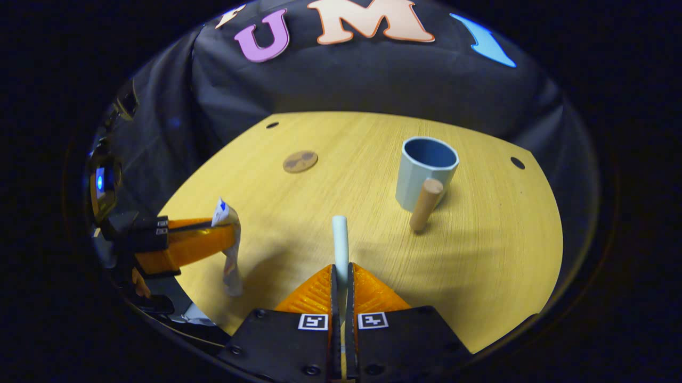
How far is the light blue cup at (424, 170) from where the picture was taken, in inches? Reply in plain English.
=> The distance between the lens and the light blue cup at (424, 170) is 7.3 in.
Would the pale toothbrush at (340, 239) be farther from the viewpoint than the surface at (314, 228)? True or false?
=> False.
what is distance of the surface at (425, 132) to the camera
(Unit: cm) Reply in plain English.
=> The surface at (425, 132) is at a depth of 42.7 cm.
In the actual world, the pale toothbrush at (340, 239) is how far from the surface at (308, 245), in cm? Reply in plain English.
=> The direct distance between the pale toothbrush at (340, 239) and the surface at (308, 245) works out to 11.5 cm.
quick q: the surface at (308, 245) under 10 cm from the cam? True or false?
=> False.
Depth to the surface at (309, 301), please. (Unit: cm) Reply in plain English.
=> The range from the camera to the surface at (309, 301) is 8.4 cm.
